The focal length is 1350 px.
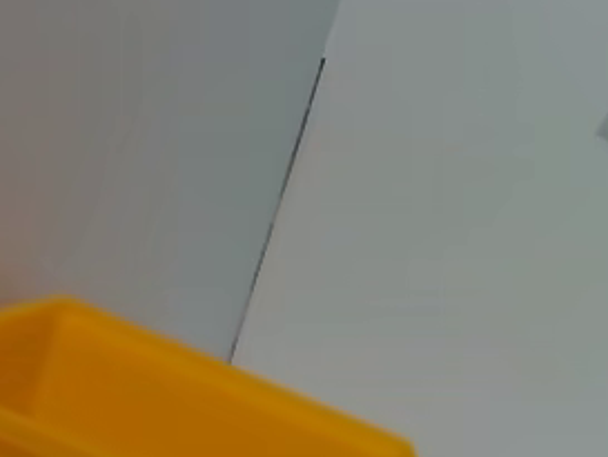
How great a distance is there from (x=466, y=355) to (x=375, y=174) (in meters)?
0.12

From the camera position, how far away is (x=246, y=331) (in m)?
0.88

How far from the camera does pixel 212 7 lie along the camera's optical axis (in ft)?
2.23

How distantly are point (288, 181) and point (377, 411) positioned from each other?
0.510ft

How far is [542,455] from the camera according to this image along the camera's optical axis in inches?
32.29

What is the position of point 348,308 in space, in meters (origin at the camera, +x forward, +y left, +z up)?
(0.855, -0.028, -0.051)

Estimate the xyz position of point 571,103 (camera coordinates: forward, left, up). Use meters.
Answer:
(0.788, -0.157, 0.074)

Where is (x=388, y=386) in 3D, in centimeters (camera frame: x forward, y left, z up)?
(85.2, -5.3, -10.0)

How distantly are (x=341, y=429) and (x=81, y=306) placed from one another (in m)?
0.14

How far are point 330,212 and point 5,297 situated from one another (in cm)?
28.1

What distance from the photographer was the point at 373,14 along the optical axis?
0.82 metres

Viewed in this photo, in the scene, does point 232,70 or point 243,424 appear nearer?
point 243,424

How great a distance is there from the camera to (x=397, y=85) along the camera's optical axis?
82.5 centimetres

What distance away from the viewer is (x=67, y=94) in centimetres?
59.6

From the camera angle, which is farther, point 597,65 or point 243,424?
point 597,65

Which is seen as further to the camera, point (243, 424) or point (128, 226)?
point (128, 226)

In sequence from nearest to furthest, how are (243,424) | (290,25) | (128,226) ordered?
(243,424) < (128,226) < (290,25)

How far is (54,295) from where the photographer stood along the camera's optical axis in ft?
2.14

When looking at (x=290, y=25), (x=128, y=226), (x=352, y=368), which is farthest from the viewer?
(x=352, y=368)

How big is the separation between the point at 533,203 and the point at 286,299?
0.569ft

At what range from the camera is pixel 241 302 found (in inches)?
34.09

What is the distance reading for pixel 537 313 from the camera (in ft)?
2.66

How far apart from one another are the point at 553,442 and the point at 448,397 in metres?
0.07
